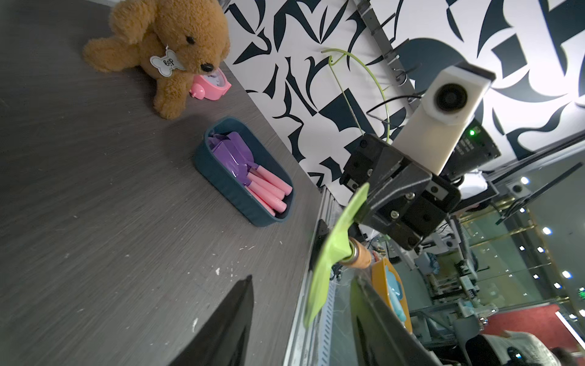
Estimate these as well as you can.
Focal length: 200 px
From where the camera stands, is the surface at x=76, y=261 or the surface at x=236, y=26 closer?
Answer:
the surface at x=76, y=261
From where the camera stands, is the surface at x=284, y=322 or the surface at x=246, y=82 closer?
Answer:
the surface at x=284, y=322
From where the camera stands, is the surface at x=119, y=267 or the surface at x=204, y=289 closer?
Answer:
the surface at x=119, y=267
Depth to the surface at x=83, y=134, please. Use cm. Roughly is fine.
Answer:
28 centimetres
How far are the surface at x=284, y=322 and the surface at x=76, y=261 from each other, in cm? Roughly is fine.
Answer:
34 centimetres
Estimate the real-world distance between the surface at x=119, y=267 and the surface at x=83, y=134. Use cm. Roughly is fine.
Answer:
18 centimetres
